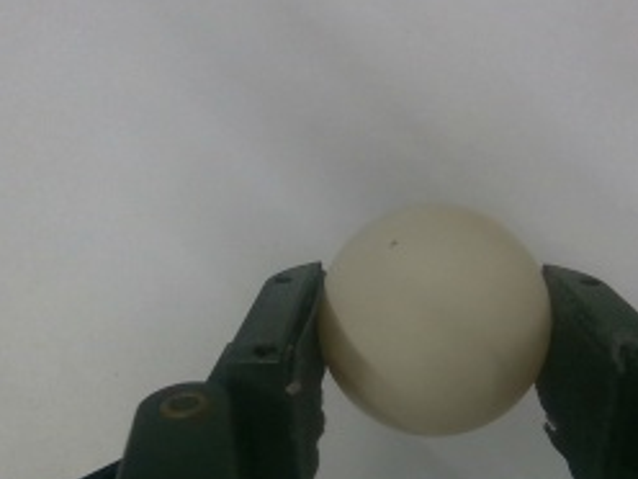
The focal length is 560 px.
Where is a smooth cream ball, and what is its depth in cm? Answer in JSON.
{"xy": [433, 312], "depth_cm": 7.9}
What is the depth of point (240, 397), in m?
0.073
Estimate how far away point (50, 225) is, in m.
0.178
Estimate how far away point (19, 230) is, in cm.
17.7
